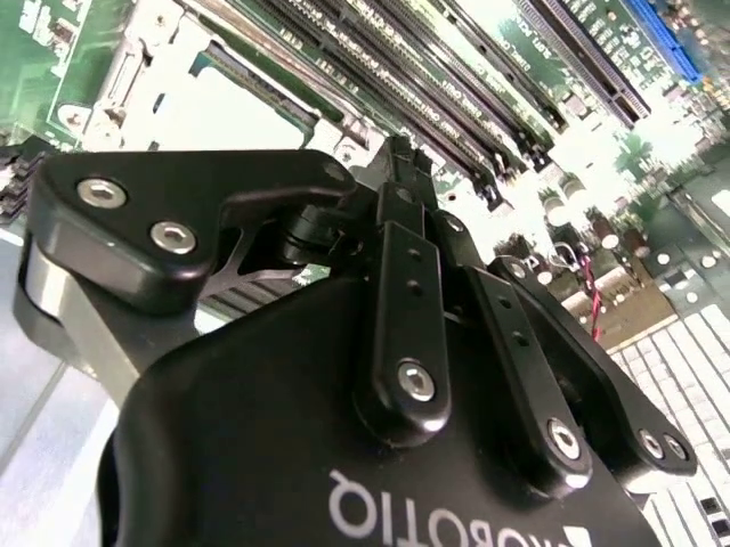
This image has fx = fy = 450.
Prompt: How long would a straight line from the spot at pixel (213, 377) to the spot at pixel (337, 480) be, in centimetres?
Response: roughly 2.2 cm

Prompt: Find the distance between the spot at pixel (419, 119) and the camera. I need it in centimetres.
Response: roughly 15.4 cm

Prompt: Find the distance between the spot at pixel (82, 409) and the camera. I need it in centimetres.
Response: roughly 16.4 cm

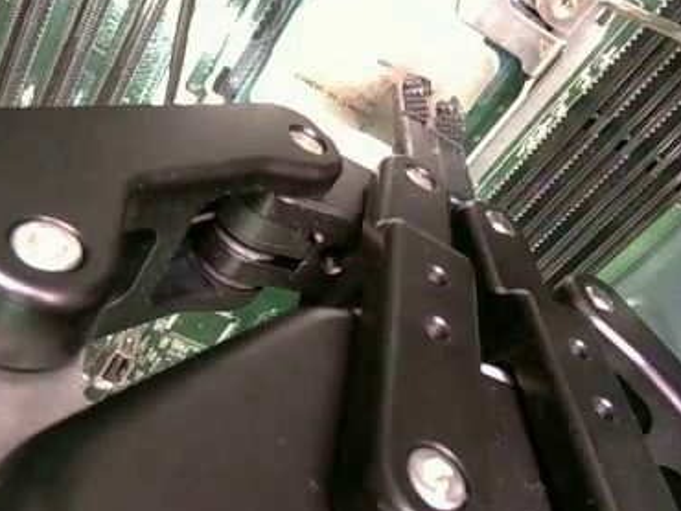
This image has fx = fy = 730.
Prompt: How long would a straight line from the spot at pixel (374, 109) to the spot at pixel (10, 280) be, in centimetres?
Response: roughly 10.4 cm

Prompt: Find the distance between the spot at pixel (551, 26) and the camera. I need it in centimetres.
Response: roughly 15.0 cm

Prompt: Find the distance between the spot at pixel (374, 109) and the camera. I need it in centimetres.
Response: roughly 15.9 cm

